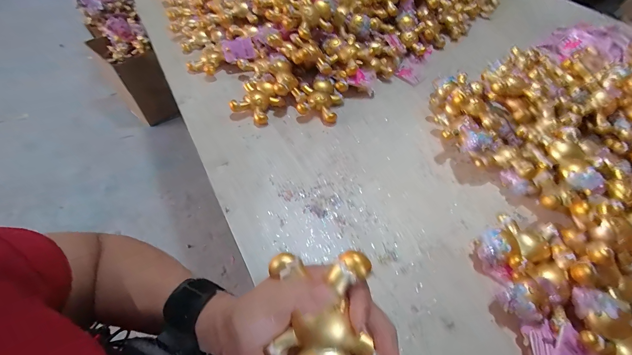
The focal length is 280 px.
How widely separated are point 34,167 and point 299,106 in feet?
6.264

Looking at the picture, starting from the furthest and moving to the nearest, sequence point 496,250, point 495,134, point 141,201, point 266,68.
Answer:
point 141,201
point 266,68
point 495,134
point 496,250

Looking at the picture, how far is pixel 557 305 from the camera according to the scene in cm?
32.0

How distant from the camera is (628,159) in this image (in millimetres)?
453

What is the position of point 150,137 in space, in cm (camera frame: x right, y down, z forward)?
(-87.2, -20.9, 148.8)

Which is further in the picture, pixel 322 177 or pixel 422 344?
pixel 322 177

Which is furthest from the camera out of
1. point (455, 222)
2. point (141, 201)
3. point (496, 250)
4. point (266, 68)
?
point (141, 201)

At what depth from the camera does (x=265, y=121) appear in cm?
51.2

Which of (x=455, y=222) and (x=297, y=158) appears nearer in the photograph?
(x=455, y=222)

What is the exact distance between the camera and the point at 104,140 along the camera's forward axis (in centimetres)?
153.5

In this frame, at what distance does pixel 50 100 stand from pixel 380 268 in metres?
2.030

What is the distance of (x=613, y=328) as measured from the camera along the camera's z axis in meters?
0.289

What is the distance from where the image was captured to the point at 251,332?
19.2 cm

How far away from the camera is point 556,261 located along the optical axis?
344 millimetres

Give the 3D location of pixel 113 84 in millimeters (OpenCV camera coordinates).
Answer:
(-1077, -494, 1502)

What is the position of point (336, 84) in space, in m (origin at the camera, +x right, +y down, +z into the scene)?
(0.040, -0.181, 0.552)

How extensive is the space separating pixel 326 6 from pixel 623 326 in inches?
25.46

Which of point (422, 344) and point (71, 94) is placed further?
point (71, 94)

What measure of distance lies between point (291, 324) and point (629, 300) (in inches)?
15.64

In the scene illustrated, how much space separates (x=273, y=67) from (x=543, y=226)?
49.7cm

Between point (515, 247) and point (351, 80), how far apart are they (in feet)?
1.276

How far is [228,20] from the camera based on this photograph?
2.083ft

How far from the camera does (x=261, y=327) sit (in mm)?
191
